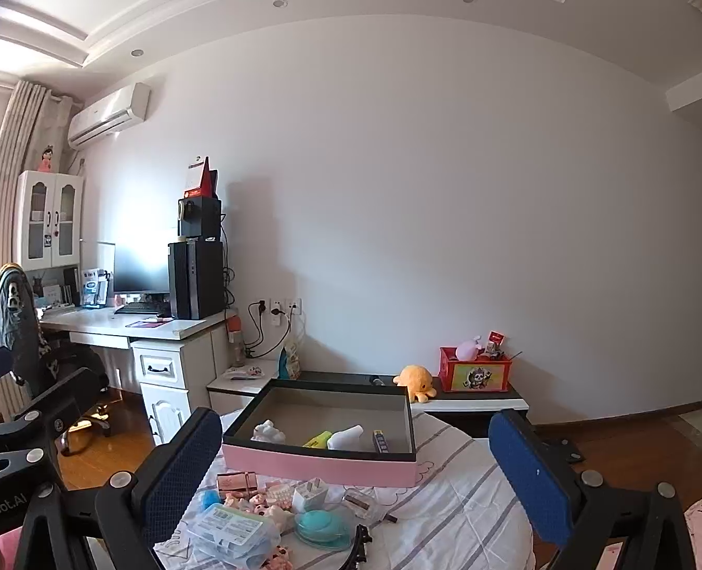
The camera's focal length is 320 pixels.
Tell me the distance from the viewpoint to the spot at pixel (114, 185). Approximately 174.1cm.
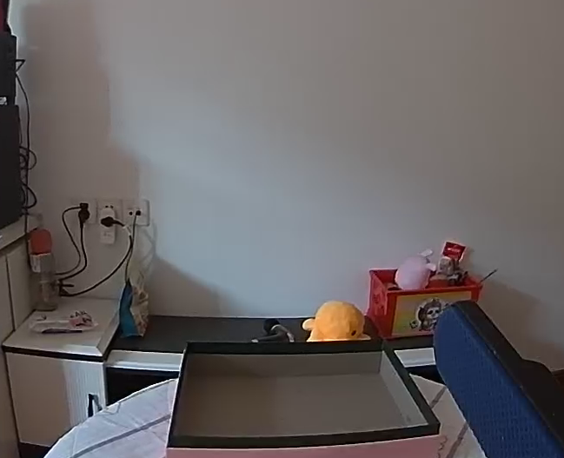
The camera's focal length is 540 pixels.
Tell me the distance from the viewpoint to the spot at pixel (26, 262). Approximately 150.8cm.
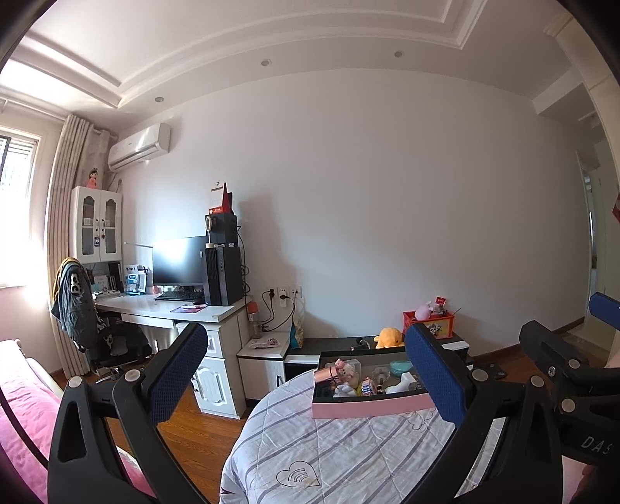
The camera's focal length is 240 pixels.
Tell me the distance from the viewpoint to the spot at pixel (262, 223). Approximately 170.9cm.
